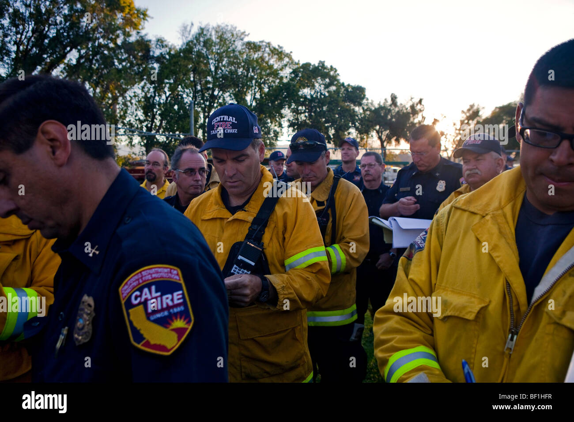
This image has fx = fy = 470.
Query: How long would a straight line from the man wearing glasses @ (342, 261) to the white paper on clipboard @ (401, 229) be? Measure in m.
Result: 0.27m
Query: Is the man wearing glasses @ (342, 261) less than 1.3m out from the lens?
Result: No
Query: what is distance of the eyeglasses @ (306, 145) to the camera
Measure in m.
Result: 2.11m
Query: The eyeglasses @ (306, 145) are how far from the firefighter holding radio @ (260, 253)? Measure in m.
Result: 0.86m
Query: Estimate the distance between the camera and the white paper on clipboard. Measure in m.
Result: 1.87m
